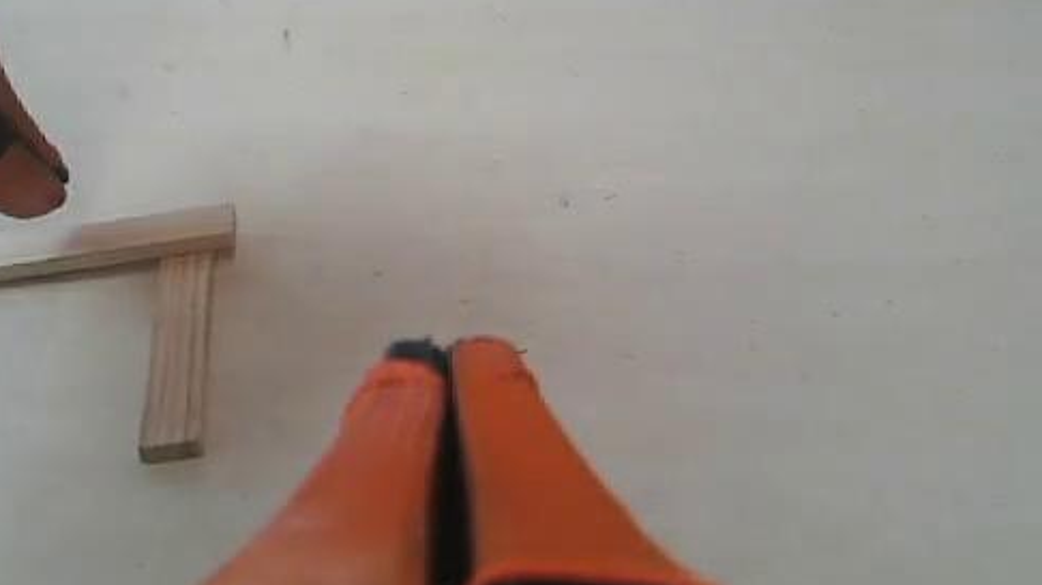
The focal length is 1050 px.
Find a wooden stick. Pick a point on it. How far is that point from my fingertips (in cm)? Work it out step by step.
Where the fingertips would meet: at (451, 418), depth ≈ 12.0 cm
Wooden stick: at (181, 352), depth ≈ 34.7 cm
Ahead = object depth − fingertip depth = 34.7 − 12.0 = 22.7 cm
Right of the fingertips ≈ -9.0 cm
Down from the fingertips ≈ 3.9 cm
Total distance = √(ahead² + right² + down²) = √(22.7² + (-9.0)² + 3.9²) = 24.7 cm
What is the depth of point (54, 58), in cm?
51.6
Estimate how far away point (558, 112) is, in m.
0.468
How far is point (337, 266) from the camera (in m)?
0.391
